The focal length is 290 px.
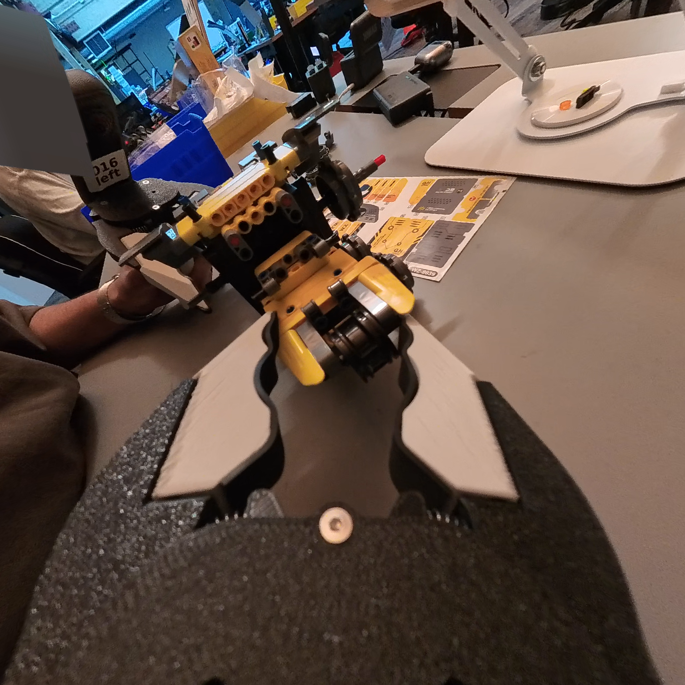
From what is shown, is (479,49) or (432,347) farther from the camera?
(479,49)

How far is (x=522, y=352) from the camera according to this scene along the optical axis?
16.3cm

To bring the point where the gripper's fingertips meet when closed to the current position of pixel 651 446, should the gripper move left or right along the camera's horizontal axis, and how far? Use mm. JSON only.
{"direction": "right", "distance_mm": 129}

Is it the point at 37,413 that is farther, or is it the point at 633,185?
the point at 37,413

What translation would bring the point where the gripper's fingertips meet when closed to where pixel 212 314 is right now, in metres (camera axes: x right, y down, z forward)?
(-0.150, -0.017, 0.177)

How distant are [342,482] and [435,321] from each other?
0.392ft

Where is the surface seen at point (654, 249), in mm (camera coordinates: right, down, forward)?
(178, -53, 164)

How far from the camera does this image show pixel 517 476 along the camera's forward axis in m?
0.064

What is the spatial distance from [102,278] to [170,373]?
0.460 m

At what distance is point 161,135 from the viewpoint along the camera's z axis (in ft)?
2.110

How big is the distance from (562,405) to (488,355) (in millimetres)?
43

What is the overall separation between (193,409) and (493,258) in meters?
0.214

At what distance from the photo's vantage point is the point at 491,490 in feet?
0.203

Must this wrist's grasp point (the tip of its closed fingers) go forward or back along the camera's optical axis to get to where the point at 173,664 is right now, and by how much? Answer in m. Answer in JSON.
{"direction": "back", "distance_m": 0.115}

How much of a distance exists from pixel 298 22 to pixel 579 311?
380.0 cm

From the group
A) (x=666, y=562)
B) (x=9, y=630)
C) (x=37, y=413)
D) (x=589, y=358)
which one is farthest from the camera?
(x=37, y=413)

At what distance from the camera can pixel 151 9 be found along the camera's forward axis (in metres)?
4.270

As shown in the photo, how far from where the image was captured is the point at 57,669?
0.040 meters

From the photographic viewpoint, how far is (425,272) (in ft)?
0.751

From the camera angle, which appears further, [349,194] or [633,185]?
[633,185]

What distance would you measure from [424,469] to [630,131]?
0.310 m

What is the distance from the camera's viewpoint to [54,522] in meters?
0.218

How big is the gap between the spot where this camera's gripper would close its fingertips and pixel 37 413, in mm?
303

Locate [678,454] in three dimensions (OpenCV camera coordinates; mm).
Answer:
(135, 45, 116)

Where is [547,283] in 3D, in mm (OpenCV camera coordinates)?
(129, -37, 181)

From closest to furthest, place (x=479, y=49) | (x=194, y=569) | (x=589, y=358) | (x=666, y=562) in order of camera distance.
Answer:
(x=194, y=569) → (x=666, y=562) → (x=589, y=358) → (x=479, y=49)

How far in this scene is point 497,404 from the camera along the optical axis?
83 millimetres
